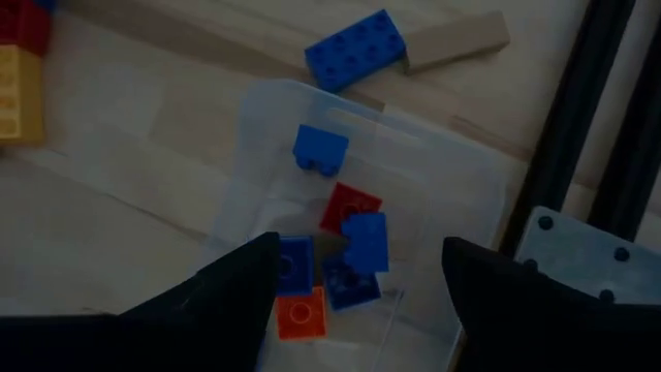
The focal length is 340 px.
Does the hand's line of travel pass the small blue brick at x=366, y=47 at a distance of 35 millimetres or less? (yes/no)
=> no
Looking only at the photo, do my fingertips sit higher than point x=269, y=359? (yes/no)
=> yes
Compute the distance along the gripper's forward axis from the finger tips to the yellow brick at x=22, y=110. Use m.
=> approx. 0.13 metres
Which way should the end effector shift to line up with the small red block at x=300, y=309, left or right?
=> left
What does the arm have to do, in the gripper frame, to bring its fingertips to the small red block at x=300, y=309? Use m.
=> 0.03 metres left / 0.09 metres down / 0.08 metres forward
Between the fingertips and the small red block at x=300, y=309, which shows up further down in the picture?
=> the small red block at x=300, y=309
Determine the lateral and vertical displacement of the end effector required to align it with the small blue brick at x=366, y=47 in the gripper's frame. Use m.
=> 0.01 metres right / 0.07 metres up
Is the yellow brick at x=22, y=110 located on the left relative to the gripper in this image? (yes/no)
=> yes
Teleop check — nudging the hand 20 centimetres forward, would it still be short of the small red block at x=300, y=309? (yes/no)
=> no
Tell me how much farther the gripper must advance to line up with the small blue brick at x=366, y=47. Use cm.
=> approx. 15 centimetres
